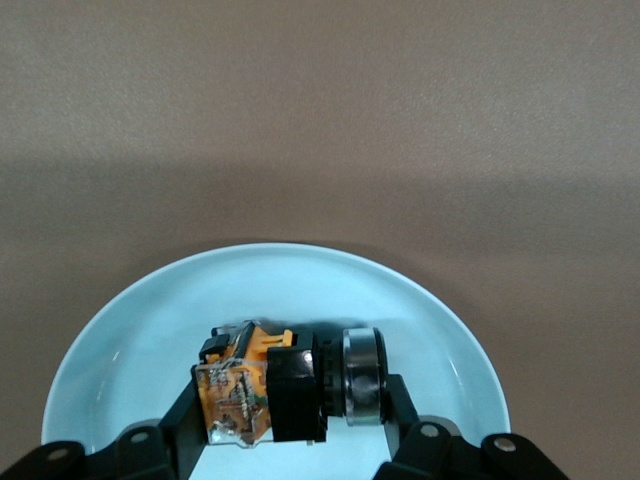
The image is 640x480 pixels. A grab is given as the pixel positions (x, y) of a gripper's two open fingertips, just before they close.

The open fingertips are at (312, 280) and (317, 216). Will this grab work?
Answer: Yes

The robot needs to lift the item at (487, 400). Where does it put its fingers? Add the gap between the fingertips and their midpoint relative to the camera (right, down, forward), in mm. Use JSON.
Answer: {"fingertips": [[266, 207], [271, 285]], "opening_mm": 31, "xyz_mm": [-21, 1, 149]}

